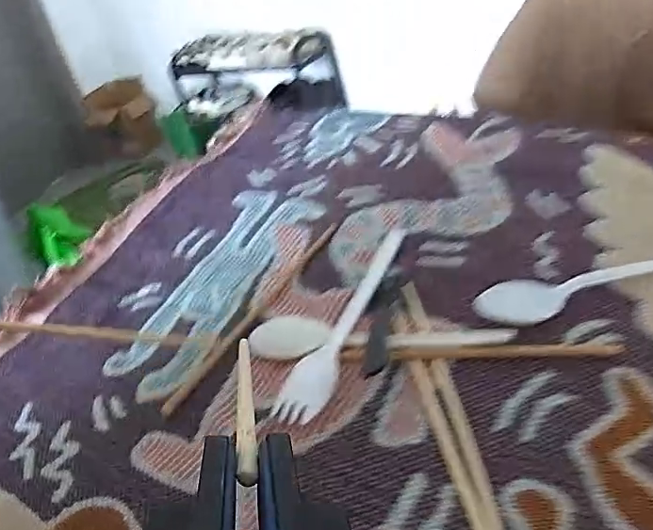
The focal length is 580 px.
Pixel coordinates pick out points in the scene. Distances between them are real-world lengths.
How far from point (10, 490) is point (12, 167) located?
8.489 ft

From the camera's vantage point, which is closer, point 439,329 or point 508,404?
point 508,404

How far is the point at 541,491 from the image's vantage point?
0.778ft

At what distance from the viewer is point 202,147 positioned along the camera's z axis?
2352mm

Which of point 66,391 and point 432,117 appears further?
point 432,117

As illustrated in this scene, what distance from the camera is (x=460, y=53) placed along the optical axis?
5.772ft

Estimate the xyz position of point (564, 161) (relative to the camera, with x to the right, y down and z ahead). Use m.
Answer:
(0.203, -0.089, 0.457)

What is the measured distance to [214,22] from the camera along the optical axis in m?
2.185

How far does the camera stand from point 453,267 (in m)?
0.377

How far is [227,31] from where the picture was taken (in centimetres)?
218.1

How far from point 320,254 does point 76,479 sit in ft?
0.743

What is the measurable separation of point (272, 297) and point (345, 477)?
0.154 metres

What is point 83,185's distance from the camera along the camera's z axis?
2573 mm

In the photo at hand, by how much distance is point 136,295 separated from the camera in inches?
16.93

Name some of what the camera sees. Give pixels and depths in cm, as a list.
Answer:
- white plastic fork (333,352): 31.9 cm
- white plastic spoon (545,296): 32.5 cm
- oval wooden spoon (287,338): 34.3 cm

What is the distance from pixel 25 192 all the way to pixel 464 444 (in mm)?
2769

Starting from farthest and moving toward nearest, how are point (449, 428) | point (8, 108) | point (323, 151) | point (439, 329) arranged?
point (8, 108)
point (323, 151)
point (439, 329)
point (449, 428)

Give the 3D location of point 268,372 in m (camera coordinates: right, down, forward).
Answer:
(-0.034, 0.063, 0.335)
